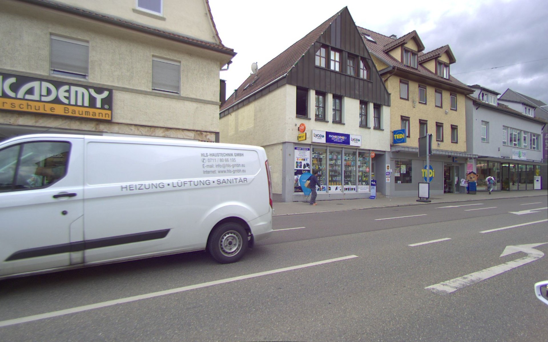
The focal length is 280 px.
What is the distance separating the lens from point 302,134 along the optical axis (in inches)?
597

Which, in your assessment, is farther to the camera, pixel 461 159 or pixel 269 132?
pixel 461 159

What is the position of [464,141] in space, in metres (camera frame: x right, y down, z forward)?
(17.67, -2.86, 26.36)

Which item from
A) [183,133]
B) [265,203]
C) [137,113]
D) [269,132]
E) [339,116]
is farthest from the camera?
[339,116]

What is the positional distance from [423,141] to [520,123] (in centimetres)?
2303

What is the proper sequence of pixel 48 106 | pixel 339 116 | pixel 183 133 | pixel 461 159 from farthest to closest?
pixel 461 159
pixel 339 116
pixel 183 133
pixel 48 106

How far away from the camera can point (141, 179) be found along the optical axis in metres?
3.95

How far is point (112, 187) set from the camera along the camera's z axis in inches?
147

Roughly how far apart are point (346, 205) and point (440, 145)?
14500 mm

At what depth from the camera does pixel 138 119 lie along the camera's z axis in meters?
11.6

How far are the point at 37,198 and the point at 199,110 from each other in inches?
398

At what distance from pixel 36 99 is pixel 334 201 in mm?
13385

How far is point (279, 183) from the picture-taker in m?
5.19

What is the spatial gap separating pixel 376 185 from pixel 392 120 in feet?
15.3

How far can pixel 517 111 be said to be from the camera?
31504 millimetres

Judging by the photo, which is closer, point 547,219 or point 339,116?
point 547,219

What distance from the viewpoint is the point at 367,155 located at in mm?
19031

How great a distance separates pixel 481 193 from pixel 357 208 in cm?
1581

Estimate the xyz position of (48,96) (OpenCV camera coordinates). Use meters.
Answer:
(-8.08, -2.64, 10.00)

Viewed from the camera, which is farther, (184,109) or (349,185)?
(349,185)

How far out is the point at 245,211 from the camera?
186 inches

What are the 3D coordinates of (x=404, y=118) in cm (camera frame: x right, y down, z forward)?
(966, -398, 2114)

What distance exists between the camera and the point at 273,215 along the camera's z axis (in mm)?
5018
